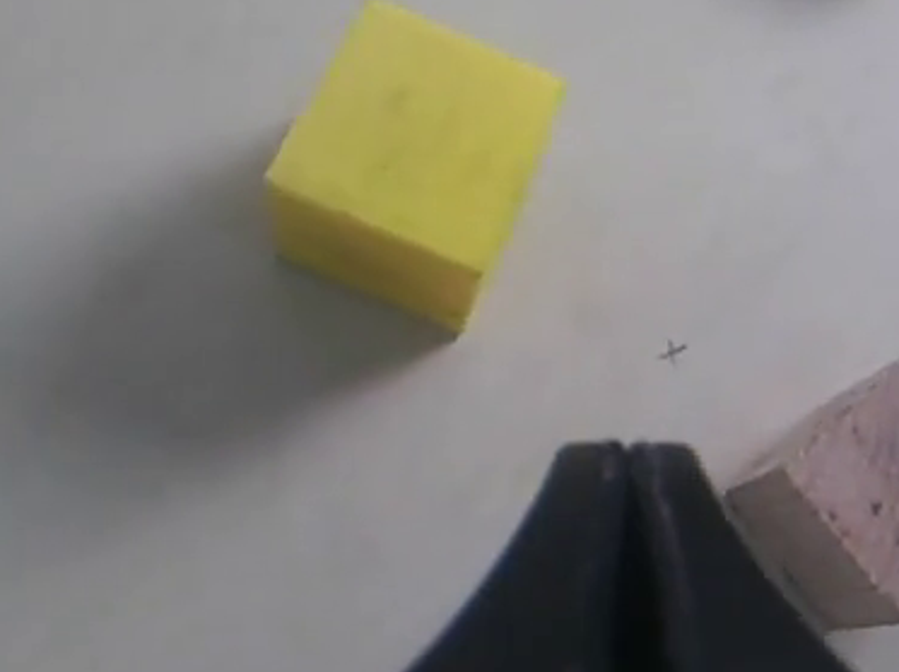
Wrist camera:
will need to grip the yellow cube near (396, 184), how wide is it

Maybe 0.060 m.

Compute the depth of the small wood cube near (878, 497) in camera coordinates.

It's 0.310 m away.

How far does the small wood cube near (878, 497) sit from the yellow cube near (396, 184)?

I get 0.149 m.

